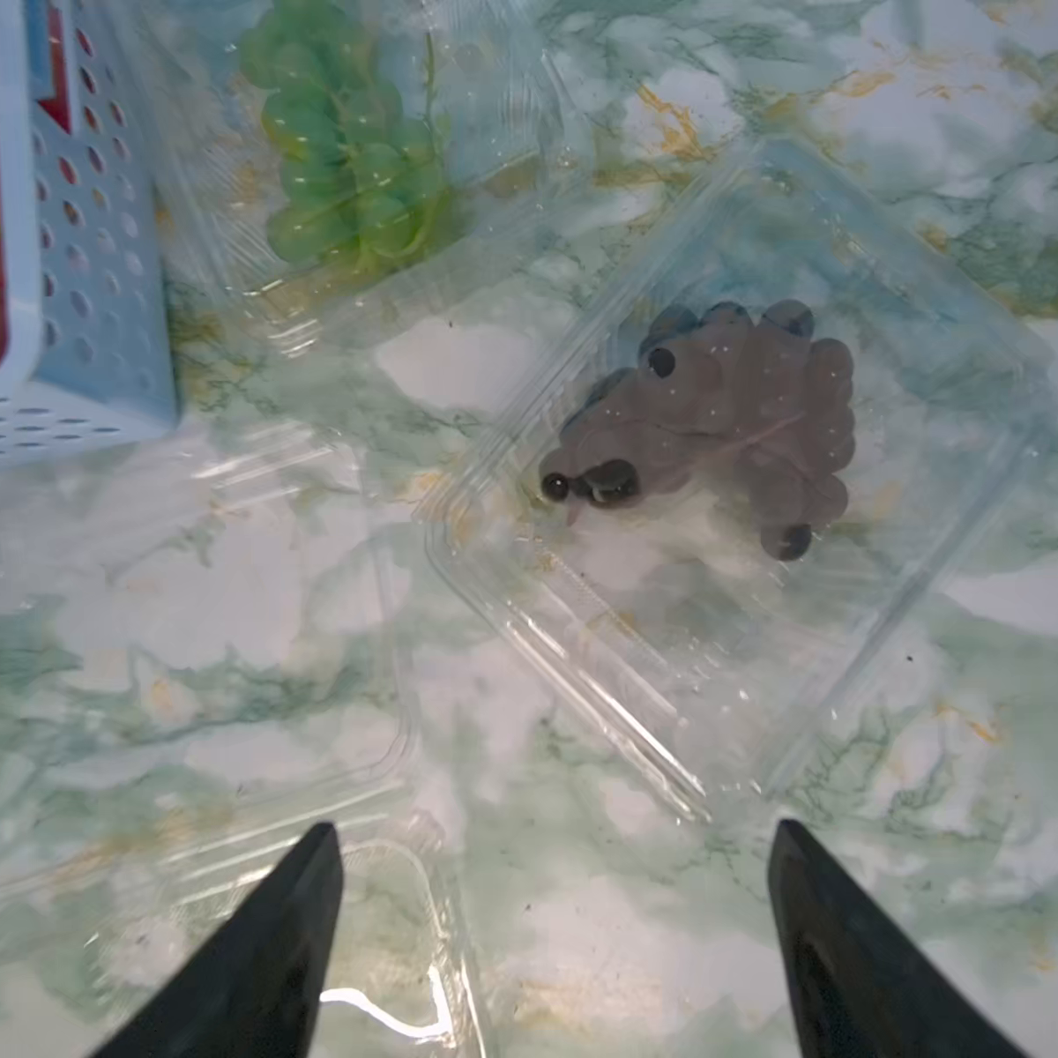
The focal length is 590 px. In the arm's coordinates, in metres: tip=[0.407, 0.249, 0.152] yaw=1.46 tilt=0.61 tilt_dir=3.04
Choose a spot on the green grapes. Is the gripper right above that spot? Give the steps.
Green grapes: pixel (349, 165)
Where the gripper would land: (543, 710)
Offset right in the picture ≈ -0.076 m
Offset up in the picture ≈ 0.193 m
Picture right, in the arm's axes = (cos(yaw), sin(yaw)) = (cos(1.46), sin(1.46)) = (0.111, 0.994)
Picture up, in the arm's axes = (-sin(yaw), cos(yaw)) = (-0.994, 0.111)
Move = offset right × picture right + offset up × picture up = -0.076 × (0.111, 0.994) + 0.193 × (-0.994, 0.111) = (-0.200, -0.054) m
New position = tip + move = (0.407, 0.249) + (-0.200, -0.054) = (0.207, 0.195) m
Distance to move = √((-0.200)² + (-0.054)²) = 0.207 m
Lined up (within 0.02 m)? 0.207 ≥ 0.02, so no
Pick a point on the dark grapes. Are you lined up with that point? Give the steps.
Dark grapes: pixel (713, 430)
Where the gripper would land: (543, 710)
Offset right in the picture ≈ 0.055 m
Offset up in the picture ≈ 0.092 m
Picture right, in the arm's axes = (cos(yaw), sin(yaw)) = (cos(1.46), sin(1.46)) = (0.111, 0.994)
Picture up, in the arm's axes = (-sin(yaw), cos(yaw)) = (-0.994, 0.111)
Move = offset right × picture right + offset up × picture up = 0.055 × (0.111, 0.994) + 0.092 × (-0.994, 0.111) = (-0.085, 0.065) m
New position = tip + move = (0.407, 0.249) + (-0.085, 0.065) = (0.322, 0.314) m
Distance to move = √((-0.085)² + 0.065²) = 0.107 m
Lined up (within 0.02 m)? 0.107 ≥ 0.02, so no
